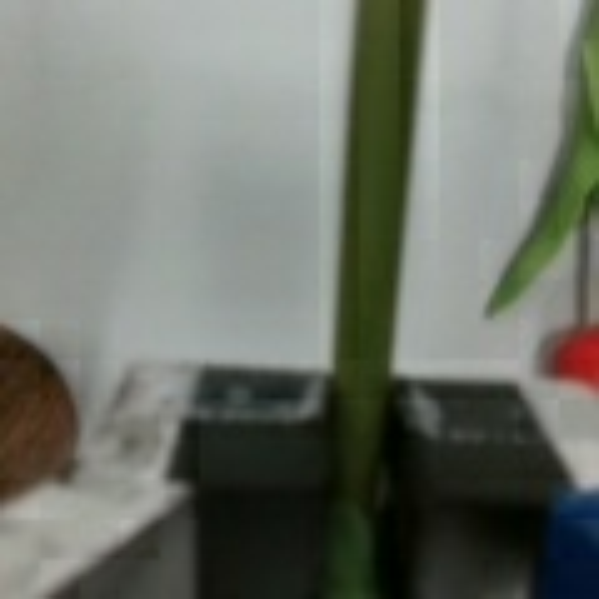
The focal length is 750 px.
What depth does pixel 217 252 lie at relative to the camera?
0.904ft

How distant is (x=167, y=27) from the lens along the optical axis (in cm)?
24.9

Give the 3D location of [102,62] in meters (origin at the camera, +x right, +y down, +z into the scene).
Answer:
(-0.073, -0.086, 0.252)

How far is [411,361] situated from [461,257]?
4.5 centimetres

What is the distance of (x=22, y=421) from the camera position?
0.250m

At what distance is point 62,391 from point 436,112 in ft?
0.556

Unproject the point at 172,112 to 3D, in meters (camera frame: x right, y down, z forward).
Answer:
(-0.051, -0.072, 0.258)

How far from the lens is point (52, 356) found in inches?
11.36

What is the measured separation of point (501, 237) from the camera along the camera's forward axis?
27.5 centimetres

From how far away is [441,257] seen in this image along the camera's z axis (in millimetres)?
277

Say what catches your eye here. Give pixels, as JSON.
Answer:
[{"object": "green flower stem", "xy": [371, 187]}]

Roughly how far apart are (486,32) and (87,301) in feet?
0.554

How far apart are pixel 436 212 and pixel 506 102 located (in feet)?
0.141

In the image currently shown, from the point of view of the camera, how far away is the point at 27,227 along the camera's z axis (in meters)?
0.272

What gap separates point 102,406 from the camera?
0.296 m
